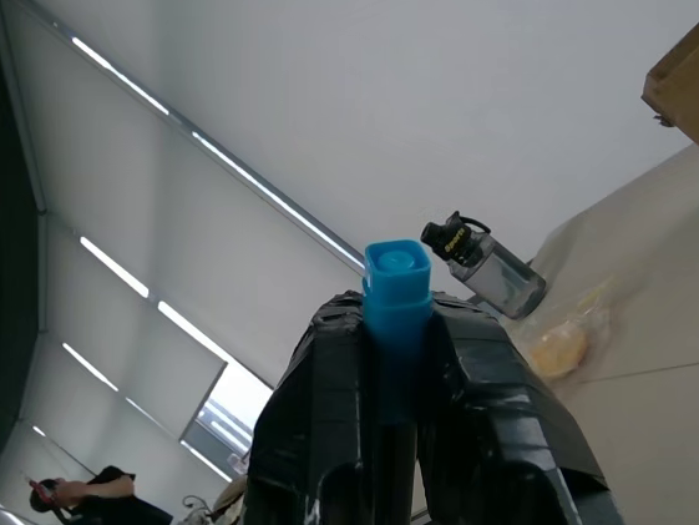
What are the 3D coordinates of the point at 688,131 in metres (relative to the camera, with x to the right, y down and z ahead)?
(0.299, -0.116, 0.441)

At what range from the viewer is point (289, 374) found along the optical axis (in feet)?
0.235

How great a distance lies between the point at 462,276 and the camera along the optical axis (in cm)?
72.7

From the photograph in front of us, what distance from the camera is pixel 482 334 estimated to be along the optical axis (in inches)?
2.91

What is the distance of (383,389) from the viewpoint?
0.081 meters

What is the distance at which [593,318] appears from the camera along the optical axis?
0.493 meters

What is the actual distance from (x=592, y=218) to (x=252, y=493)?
31.64 inches

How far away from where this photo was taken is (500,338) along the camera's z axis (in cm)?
7.3

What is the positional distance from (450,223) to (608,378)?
13.34 inches

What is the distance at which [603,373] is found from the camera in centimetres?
46.2

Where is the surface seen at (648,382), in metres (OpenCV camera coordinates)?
(0.240, 0.096, 0.399)

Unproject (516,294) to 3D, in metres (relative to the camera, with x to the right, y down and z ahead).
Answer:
(0.245, 0.048, 0.730)

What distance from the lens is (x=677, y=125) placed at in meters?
0.444

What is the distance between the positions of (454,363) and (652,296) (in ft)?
1.622

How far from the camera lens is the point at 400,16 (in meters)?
0.886

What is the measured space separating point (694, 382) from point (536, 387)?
1.222ft
